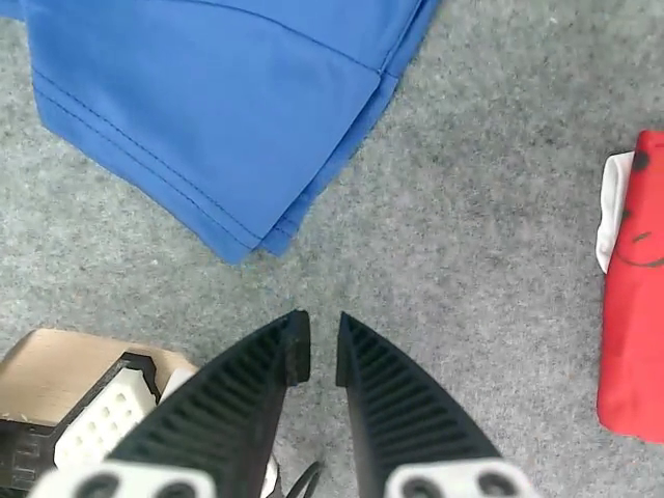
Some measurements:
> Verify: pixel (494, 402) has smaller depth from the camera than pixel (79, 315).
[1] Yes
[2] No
2
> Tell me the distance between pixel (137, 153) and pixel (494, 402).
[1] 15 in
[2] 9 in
2
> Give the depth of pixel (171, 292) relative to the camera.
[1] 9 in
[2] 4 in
1
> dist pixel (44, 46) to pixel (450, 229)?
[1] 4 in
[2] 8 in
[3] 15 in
2
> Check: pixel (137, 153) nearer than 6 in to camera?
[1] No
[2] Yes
1
